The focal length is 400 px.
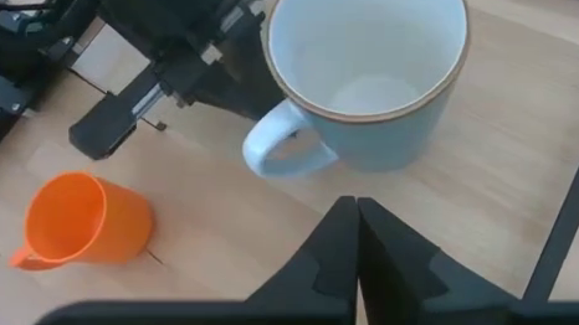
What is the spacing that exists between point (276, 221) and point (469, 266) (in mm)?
229

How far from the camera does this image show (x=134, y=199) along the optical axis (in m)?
0.453

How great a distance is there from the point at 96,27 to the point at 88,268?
332 mm

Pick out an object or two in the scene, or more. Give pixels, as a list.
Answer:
- mug (363, 60)

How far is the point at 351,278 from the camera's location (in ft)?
0.207

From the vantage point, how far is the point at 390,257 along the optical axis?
0.227 feet

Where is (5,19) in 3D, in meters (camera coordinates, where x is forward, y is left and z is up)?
(0.533, 0.360, 0.183)

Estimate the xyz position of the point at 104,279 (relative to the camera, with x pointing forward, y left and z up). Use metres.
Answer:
(0.470, 0.203, -0.130)

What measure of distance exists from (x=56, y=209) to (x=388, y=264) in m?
0.439

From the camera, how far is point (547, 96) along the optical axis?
0.261 m

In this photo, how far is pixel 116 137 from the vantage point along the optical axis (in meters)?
0.233

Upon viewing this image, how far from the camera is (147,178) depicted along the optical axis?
49.5 centimetres

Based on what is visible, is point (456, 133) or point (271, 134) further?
point (456, 133)

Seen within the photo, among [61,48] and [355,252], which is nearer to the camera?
[355,252]

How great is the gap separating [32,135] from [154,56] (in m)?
0.410

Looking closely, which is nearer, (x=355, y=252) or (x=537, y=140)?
(x=355, y=252)

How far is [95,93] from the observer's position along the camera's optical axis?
553 millimetres

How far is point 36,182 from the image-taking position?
533 millimetres
